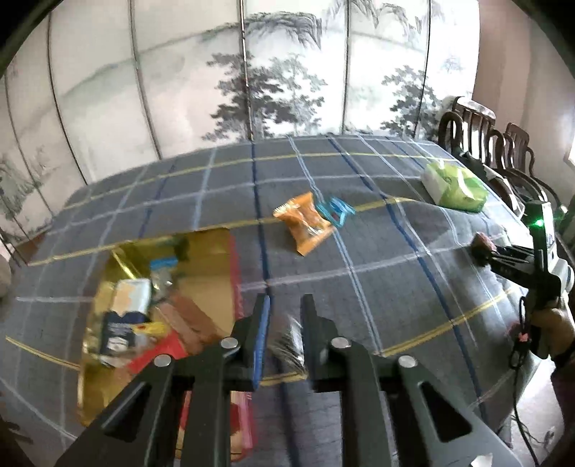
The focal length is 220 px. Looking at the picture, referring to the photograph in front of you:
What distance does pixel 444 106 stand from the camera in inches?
36.60

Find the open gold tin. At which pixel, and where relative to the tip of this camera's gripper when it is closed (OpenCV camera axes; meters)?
(204, 259), offset (-0.109, -0.015, 0.150)

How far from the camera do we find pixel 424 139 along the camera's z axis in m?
1.118

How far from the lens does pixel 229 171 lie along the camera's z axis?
0.446 metres

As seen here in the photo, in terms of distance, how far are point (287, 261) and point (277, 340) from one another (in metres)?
0.103

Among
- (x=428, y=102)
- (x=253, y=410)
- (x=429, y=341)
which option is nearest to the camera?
(x=253, y=410)

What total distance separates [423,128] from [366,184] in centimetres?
115.2

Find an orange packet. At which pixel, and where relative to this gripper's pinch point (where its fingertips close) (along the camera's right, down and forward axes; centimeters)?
[306, 223], offset (2.5, -6.1, 15.3)

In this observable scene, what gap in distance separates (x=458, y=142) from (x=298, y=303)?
1.421 metres

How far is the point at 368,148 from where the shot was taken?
0.526 meters

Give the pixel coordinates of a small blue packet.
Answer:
(336, 210)

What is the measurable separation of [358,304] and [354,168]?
318mm

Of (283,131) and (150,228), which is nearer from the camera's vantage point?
(150,228)

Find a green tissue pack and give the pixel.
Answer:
(456, 187)

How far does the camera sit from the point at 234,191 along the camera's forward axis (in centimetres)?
38.8

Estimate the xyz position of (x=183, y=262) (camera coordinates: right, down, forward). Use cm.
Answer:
(-13.9, 2.5, 27.6)

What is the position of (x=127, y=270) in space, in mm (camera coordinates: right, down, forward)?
(-227, 38, 254)

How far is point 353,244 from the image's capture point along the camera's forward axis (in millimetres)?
294

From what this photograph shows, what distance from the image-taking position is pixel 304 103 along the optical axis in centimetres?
90.9

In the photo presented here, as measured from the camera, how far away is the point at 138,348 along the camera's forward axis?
0.170 meters

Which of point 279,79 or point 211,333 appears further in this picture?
point 279,79
